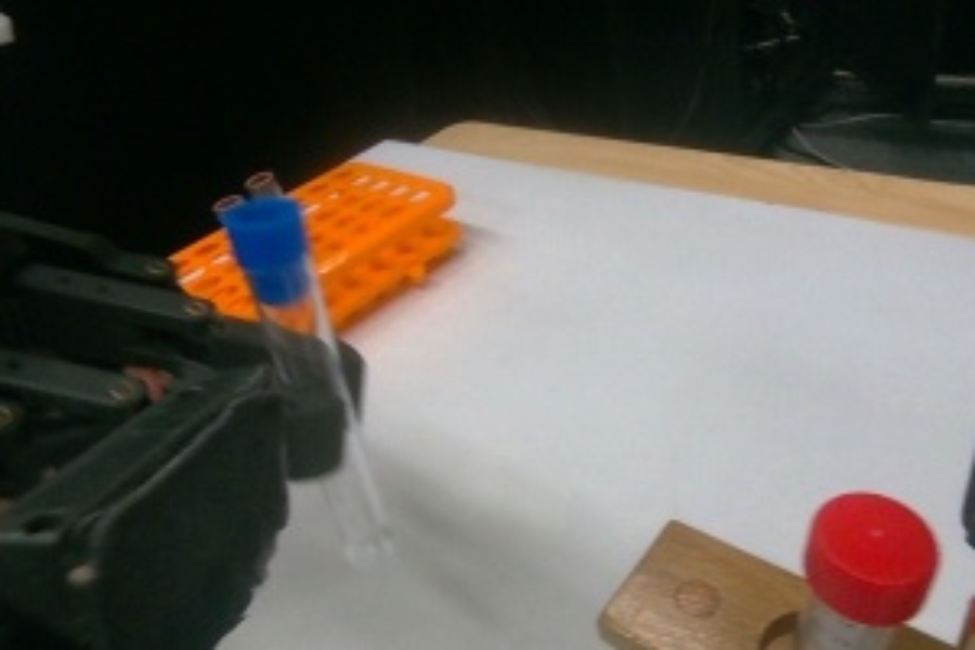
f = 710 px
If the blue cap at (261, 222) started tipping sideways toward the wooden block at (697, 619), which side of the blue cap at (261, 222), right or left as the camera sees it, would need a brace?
right
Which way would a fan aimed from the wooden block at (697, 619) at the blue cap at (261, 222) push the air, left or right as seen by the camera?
left
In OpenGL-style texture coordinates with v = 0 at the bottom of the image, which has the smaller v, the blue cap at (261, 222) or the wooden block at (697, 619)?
the wooden block
